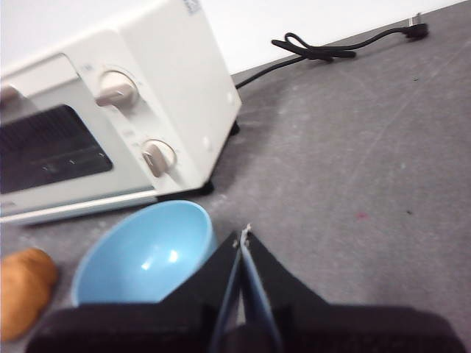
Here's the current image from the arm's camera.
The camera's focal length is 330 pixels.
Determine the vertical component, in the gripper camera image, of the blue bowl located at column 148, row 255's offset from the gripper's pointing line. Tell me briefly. Approximately 11.8 centimetres down.
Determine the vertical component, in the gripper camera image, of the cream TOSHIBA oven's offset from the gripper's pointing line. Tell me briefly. Approximately 0.6 centimetres up.
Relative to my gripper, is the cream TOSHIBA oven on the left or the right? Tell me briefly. The answer is left.
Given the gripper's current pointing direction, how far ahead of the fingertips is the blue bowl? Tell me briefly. Roughly 15.9 centimetres ahead of the tips.
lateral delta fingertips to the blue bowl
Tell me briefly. It comes to 9.1 centimetres left.
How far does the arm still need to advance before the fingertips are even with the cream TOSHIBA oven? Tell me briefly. Estimated 21.4 centimetres.
